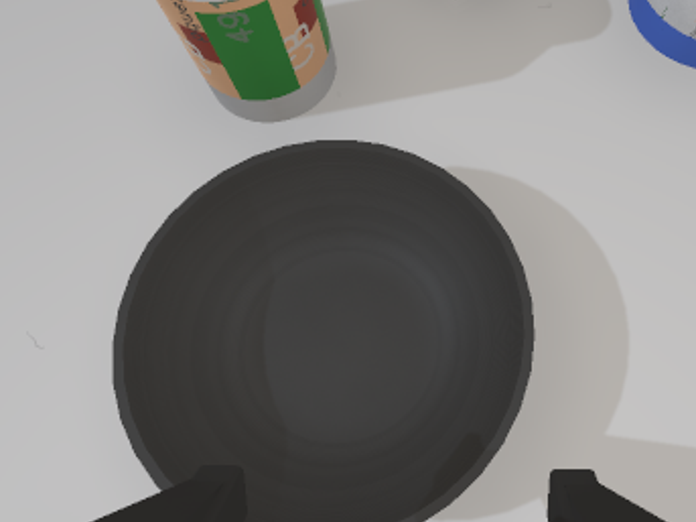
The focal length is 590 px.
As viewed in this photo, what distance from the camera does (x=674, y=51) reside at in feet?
0.721

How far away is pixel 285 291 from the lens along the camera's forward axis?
0.695 feet

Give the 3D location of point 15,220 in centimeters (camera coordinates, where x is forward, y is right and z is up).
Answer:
(24.1, -11.9, 1.5)

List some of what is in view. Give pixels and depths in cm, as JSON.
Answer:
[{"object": "bowl", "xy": [325, 342], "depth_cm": 20.4}]

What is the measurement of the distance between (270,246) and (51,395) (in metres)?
0.086

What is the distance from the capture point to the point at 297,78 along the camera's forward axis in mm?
220

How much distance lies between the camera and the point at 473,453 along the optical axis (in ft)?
0.527

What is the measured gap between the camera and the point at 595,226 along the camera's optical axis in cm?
20.6

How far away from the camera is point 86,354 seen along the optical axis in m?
0.219

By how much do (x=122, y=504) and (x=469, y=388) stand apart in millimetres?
114

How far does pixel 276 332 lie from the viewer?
8.16 inches

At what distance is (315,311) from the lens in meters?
0.208

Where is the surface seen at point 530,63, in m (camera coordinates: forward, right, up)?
(0.232, 0.075, 0.081)
